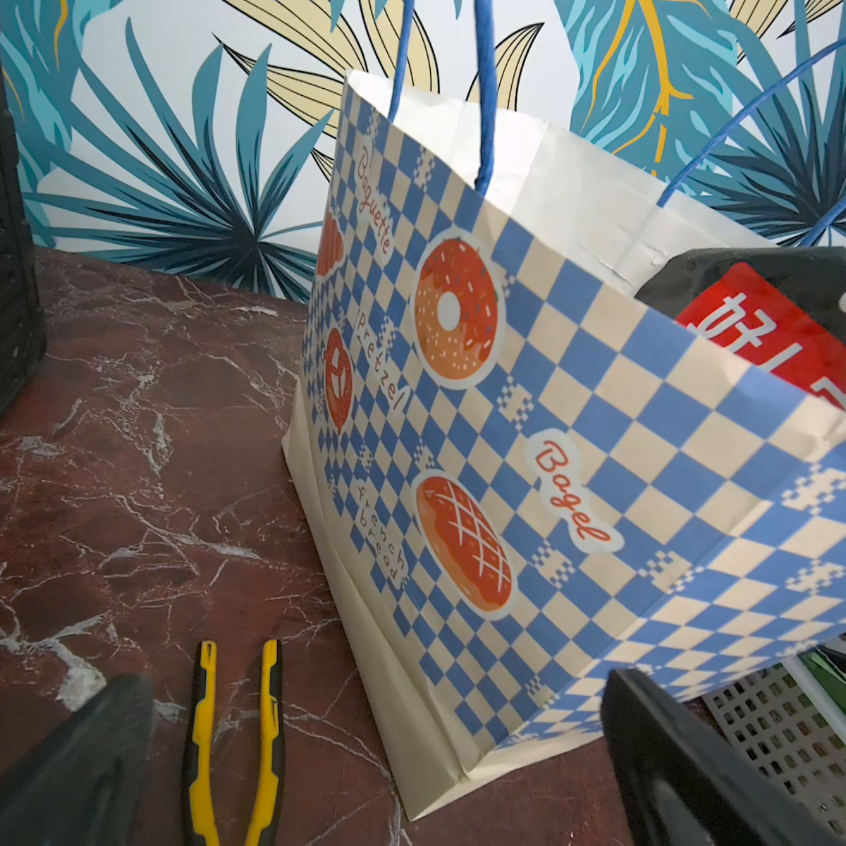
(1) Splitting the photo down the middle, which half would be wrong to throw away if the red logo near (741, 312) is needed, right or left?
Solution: Right
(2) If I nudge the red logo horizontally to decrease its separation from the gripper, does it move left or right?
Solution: Left
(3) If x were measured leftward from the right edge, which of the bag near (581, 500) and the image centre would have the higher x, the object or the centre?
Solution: The centre
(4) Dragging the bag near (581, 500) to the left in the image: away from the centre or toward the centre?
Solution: Toward the centre
